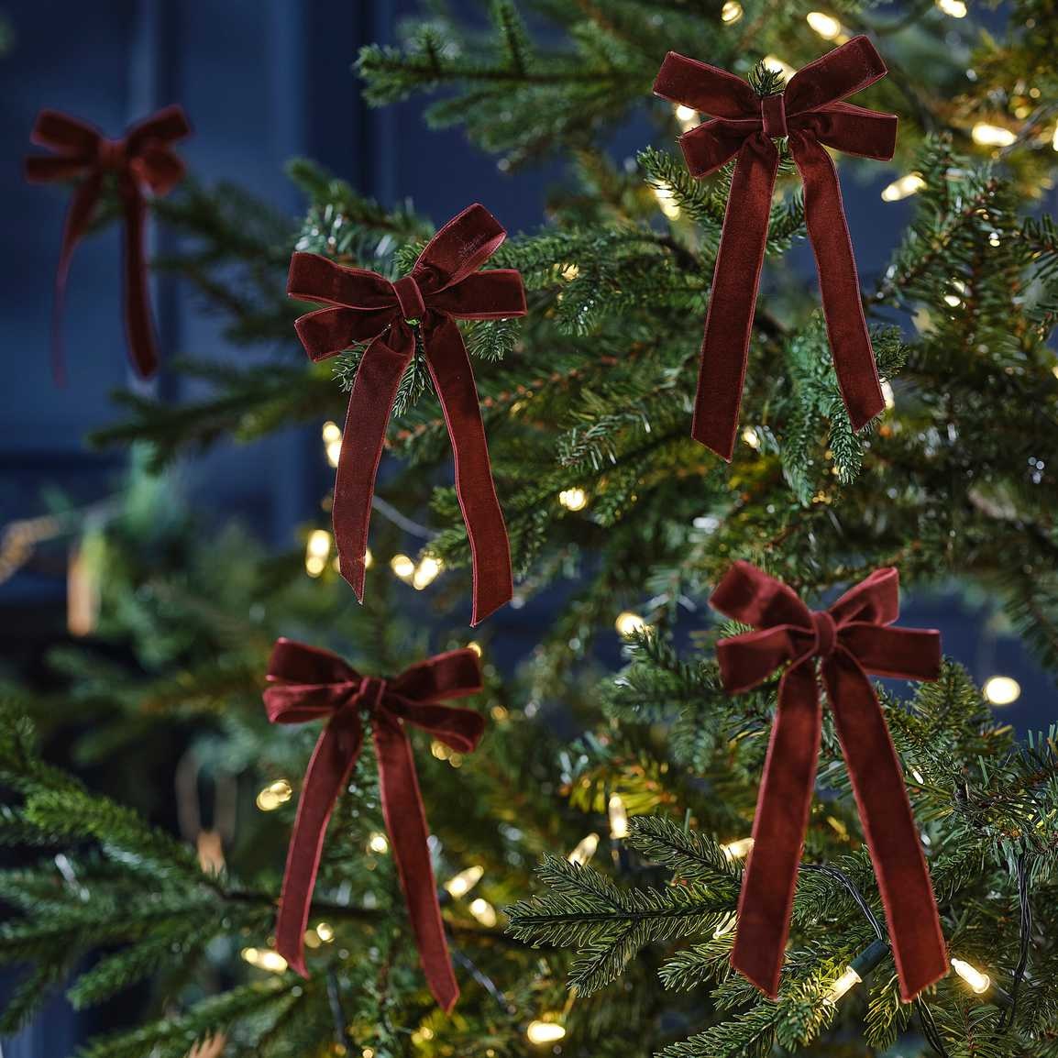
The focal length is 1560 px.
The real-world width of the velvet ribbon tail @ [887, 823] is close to 1.9 centimeters.
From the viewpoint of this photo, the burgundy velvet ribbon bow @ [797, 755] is 59.2 centimeters away.
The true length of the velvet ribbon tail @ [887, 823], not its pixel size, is 13.1 centimeters.
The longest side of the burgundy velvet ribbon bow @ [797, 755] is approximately 16.4 centimeters.
